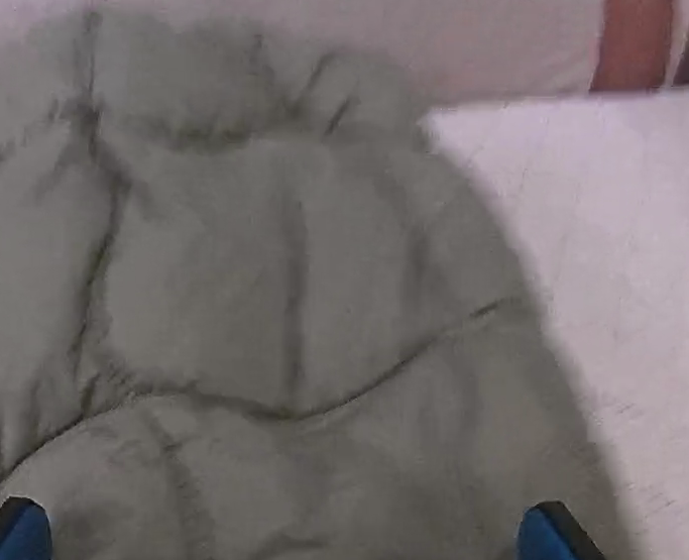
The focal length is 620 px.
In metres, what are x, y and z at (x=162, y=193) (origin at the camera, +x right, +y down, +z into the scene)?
(-0.049, -0.024, 0.163)

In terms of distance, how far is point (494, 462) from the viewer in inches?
5.17

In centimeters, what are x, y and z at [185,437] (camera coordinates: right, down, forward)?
(-3.2, 3.2, 12.0)

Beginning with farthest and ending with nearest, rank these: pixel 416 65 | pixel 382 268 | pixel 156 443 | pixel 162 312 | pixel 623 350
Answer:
pixel 416 65 → pixel 623 350 → pixel 382 268 → pixel 162 312 → pixel 156 443

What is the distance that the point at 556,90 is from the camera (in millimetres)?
443

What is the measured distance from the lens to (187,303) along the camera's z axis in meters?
0.144

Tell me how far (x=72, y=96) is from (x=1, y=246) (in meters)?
0.058

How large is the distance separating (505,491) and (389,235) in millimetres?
77

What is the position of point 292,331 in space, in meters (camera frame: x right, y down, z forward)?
(-0.012, 0.012, 0.144)

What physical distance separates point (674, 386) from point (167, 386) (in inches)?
9.00

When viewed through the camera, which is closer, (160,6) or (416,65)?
(160,6)

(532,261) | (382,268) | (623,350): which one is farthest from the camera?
(532,261)

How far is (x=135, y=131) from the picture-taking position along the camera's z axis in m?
0.176

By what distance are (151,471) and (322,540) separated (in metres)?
0.036

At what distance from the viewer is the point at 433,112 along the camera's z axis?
0.417 meters

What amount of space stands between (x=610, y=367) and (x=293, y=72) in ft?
0.605

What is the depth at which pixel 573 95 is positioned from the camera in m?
0.444

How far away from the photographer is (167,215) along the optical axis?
160mm

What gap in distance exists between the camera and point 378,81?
23.9 centimetres

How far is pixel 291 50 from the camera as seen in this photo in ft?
0.781

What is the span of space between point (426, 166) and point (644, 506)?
0.506 ft

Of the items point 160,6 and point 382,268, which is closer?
point 382,268

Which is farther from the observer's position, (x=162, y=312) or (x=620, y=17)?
(x=620, y=17)
